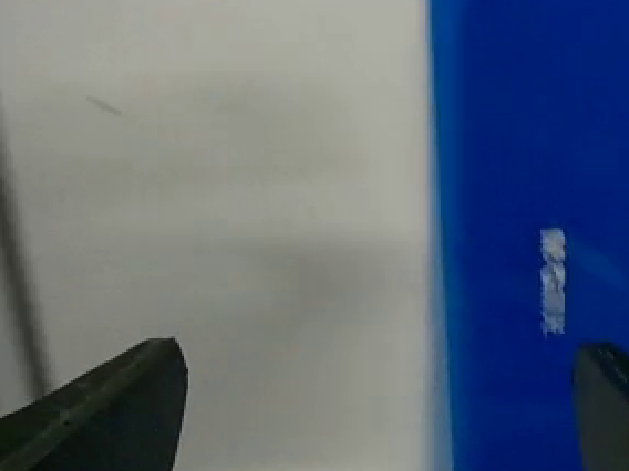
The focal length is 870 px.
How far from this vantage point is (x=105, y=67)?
7.18 inches

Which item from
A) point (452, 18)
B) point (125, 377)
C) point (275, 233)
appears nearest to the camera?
point (125, 377)

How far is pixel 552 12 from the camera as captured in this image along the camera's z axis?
0.575 feet

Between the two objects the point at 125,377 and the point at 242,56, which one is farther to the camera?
the point at 242,56

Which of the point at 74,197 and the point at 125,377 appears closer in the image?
the point at 125,377

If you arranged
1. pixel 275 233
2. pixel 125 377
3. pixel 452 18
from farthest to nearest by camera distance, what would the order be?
pixel 275 233
pixel 452 18
pixel 125 377

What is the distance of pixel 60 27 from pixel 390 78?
67 mm

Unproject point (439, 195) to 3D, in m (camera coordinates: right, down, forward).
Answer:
(0.028, -0.009, 0.192)

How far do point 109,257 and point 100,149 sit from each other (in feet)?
0.082

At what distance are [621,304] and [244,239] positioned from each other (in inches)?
3.55

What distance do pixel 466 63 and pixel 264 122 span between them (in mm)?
44

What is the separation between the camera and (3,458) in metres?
0.095

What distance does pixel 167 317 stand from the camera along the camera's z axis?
0.206 m

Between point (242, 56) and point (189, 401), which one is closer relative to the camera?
point (242, 56)

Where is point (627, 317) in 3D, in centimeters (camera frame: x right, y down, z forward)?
(7.6, 2.0, 20.2)

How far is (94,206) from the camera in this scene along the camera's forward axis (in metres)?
0.194

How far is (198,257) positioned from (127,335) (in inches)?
1.04

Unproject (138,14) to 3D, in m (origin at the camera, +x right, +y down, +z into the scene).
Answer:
(-0.035, -0.044, 0.179)

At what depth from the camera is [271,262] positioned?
200 mm

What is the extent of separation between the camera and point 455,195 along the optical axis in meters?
0.190

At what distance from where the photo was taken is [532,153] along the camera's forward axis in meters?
0.186

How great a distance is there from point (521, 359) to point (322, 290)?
0.169 feet

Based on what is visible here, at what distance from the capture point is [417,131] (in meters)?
0.188
